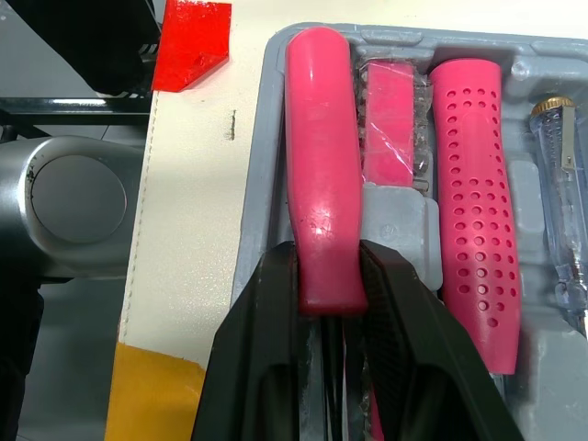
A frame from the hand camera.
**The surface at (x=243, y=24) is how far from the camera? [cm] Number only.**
15.3

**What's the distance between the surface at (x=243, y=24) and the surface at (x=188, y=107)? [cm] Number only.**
4.5

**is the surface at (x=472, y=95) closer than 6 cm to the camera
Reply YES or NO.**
NO

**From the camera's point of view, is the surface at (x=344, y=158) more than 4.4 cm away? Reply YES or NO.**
YES

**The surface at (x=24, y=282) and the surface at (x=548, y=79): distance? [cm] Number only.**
28.2

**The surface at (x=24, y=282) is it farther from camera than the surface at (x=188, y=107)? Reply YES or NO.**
YES

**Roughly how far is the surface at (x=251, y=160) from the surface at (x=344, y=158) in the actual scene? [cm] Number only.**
2.9

